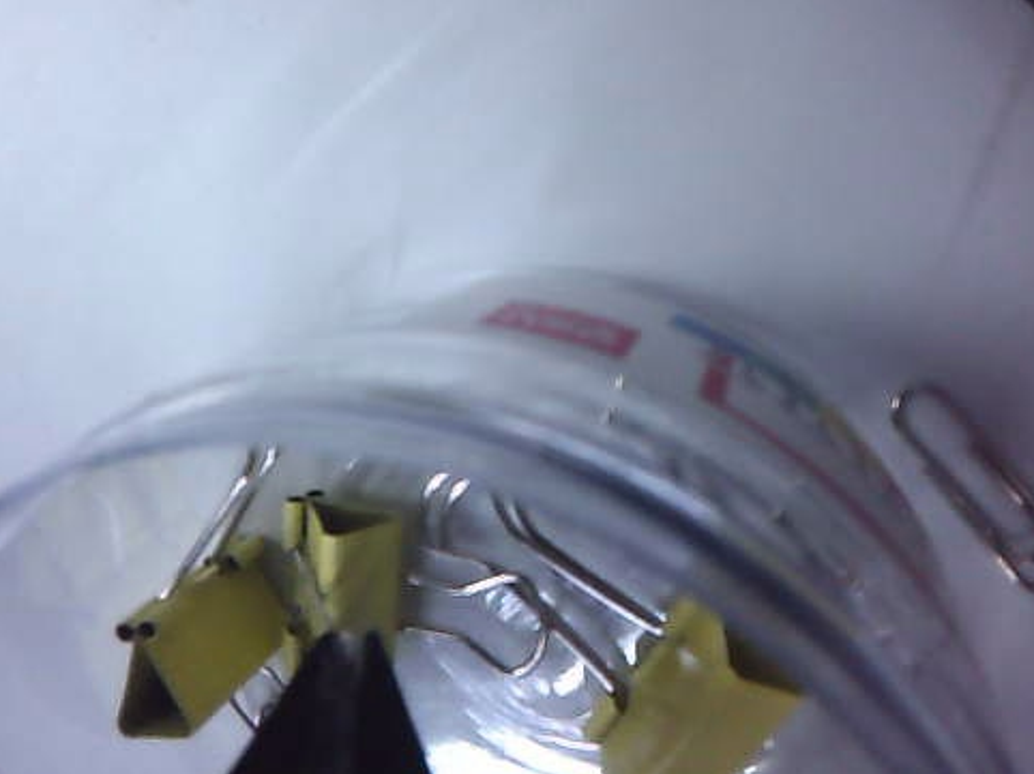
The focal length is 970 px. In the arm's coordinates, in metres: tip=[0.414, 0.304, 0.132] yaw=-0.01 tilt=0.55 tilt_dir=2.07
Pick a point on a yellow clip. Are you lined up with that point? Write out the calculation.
Yellow clip: at (204, 635)
Spot straight below the gripper: (461, 527)
Offset right in the image ~ -0.029 m
Offset up in the image ~ -0.012 m
Image right, in the arm's axes = (cos(yaw), sin(yaw)) = (cos(-0.01), sin(-0.01)) = (1.000, -0.010)
Image up, in the arm's axes = (-sin(yaw), cos(yaw)) = (0.010, 1.000)
Move = offset right * image right + offset up * image up = -0.029 * (1.000, -0.010) + (-0.012) * (0.010, 1.000) = (-0.029, -0.012) m
Goal = tip + move = (0.414, 0.304) + (-0.029, -0.012) = (0.385, 0.292) m
Distance to move = sqrt((-0.029)**2 + (-0.012)**2) = 0.031 m
Lined up (within 0.02 m)? 0.031 >= 0.02, so no
